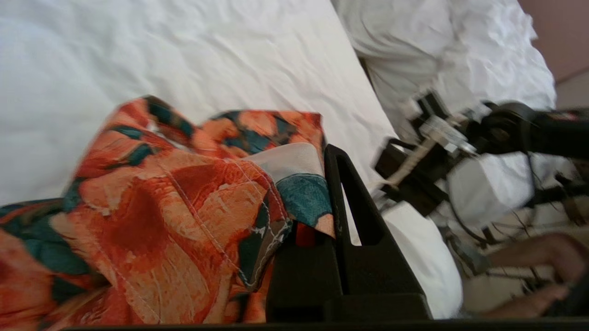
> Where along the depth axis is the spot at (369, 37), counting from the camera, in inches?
About 43.1 in
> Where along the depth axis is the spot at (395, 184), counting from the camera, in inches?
About 16.6 in
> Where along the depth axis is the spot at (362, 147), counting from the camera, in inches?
About 25.2 in
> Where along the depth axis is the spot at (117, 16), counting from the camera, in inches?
About 16.9 in
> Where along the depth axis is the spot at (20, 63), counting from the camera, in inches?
About 13.4 in
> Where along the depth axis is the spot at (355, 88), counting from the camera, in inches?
About 26.8 in
